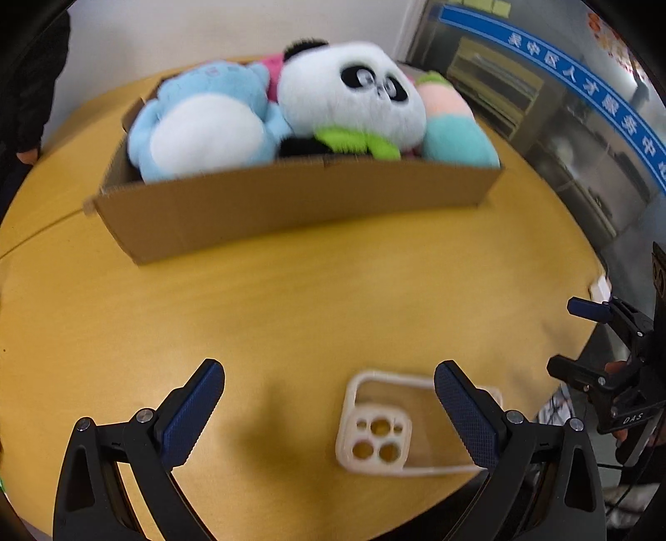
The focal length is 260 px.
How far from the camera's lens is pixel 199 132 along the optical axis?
6.40 inches

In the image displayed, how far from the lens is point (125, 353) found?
6.10 inches

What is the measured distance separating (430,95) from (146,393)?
43.1 cm

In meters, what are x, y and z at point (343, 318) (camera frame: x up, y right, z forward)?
(-0.025, 0.010, 0.205)

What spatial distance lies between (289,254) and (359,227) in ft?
0.25

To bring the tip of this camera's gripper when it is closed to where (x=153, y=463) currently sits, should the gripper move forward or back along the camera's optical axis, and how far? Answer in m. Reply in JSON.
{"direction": "back", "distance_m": 0.086}

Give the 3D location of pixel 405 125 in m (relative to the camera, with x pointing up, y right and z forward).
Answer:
(0.158, 0.073, 0.208)

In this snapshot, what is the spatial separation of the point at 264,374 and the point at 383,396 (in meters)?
0.09

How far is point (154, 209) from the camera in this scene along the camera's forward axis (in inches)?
5.43

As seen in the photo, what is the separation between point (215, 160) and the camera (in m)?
0.17

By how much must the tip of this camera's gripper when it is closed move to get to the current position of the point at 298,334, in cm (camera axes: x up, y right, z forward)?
(-0.1, -2.4, 6.1)

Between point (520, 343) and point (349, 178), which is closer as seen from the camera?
point (349, 178)

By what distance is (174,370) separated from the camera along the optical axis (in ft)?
0.52

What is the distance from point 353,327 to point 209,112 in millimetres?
220

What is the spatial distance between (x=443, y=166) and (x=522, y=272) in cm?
19.9

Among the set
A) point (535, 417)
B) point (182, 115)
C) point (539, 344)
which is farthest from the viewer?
point (539, 344)

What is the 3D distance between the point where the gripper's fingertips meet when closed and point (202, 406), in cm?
6.9

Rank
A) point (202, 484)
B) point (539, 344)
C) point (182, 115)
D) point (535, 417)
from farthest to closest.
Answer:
point (539, 344), point (535, 417), point (182, 115), point (202, 484)

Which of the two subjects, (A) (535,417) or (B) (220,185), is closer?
(B) (220,185)

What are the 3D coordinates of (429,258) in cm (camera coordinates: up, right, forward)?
(3.0, 10.3, 25.4)

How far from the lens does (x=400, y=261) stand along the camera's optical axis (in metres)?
0.24

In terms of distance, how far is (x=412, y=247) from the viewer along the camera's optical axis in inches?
10.09

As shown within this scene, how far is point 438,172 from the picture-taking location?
0.714 feet

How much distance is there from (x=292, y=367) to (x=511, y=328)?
0.778ft

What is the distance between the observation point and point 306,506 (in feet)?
0.43

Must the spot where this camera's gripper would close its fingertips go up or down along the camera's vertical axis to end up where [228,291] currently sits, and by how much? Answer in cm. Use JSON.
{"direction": "up", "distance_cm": 3.1}

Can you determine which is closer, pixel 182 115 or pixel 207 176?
pixel 207 176
